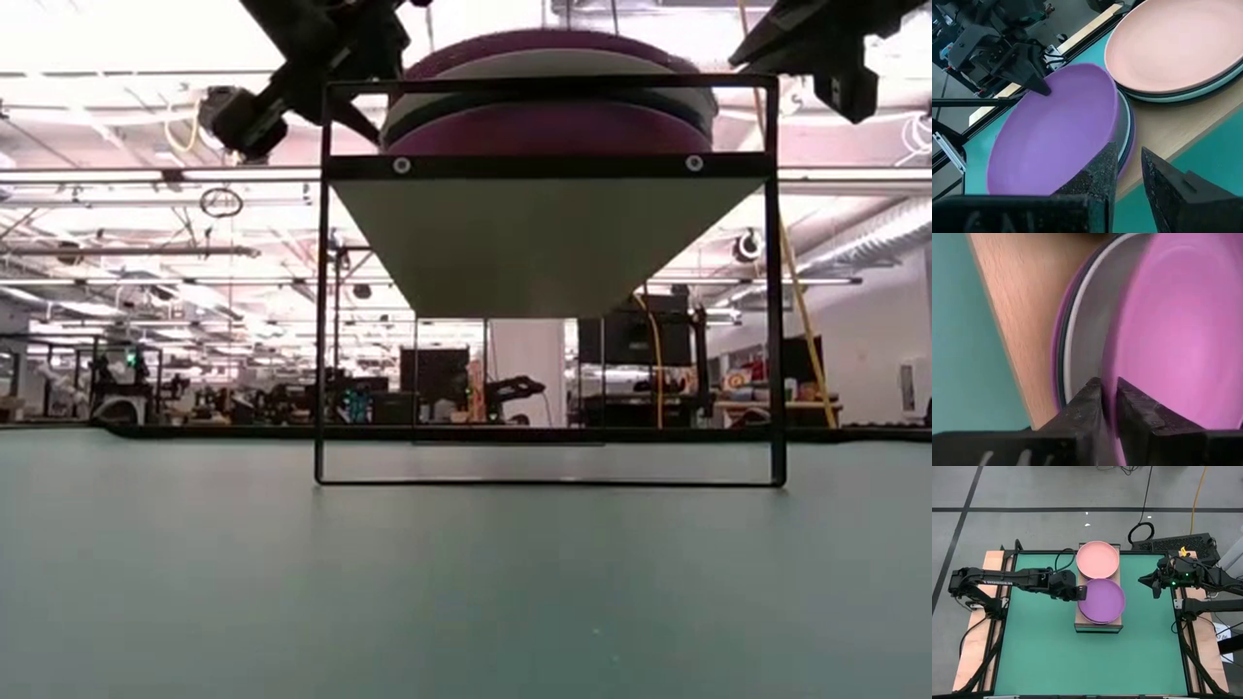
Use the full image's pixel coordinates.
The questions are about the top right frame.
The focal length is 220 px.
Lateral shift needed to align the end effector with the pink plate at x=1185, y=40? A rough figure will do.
right by 0.09 meters
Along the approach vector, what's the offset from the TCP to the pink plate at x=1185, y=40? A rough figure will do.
0.20 meters
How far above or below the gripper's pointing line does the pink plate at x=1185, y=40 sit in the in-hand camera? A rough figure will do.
up by 0.04 meters
